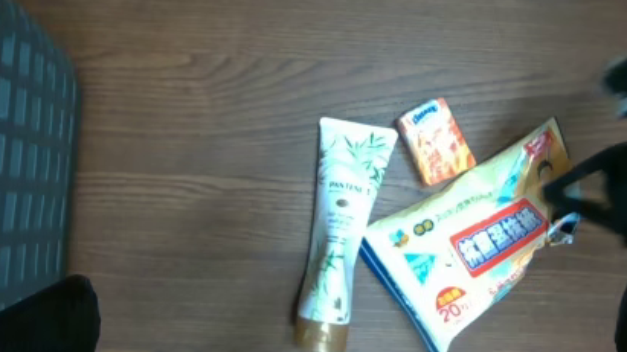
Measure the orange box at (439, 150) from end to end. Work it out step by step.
True size: about 7.7 cm
Edge pixels: (417, 107), (453, 178)
Apparent size = sqrt((453 - 417)^2 + (178 - 107)^2) = 80 px
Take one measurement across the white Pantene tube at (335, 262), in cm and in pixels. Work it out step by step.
True size: about 20.9 cm
Edge pixels: (320, 350), (359, 124)
Apparent size = sqrt((359 - 320)^2 + (350 - 124)^2) = 229 px
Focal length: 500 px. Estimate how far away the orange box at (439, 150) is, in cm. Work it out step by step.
Depth = focal length * true size / apparent size = 500 * 7.7 / 80 = 48.1 cm
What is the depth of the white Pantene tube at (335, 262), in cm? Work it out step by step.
Depth = focal length * true size / apparent size = 500 * 20.9 / 229 = 45.6 cm
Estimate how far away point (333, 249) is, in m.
0.437
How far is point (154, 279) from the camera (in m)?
0.464
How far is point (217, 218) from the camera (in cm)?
47.8
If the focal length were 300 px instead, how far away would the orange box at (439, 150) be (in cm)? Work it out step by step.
Depth = focal length * true size / apparent size = 300 * 7.7 / 80 = 28.9 cm
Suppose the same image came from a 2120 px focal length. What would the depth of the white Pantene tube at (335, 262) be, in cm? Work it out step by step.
Depth = focal length * true size / apparent size = 2120 * 20.9 / 229 = 193.5 cm
